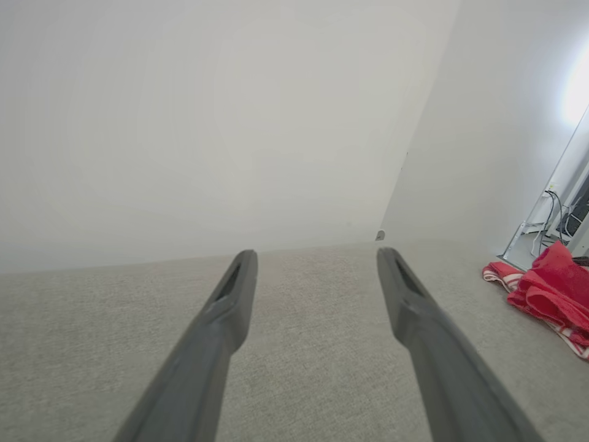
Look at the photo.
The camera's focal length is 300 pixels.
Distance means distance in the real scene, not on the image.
From the spot at pixel <123, 159> to the spot at pixel <44, 337> it is 234 millimetres.
Looking at the spot at pixel <356, 219> and the spot at pixel <111, 326>, the one further back is the spot at pixel <356, 219>.
The distance between the lens and the spot at pixel <44, 337> is 224 millimetres.
The spot at pixel <132, 107> lies at roughly 368 millimetres from the camera.
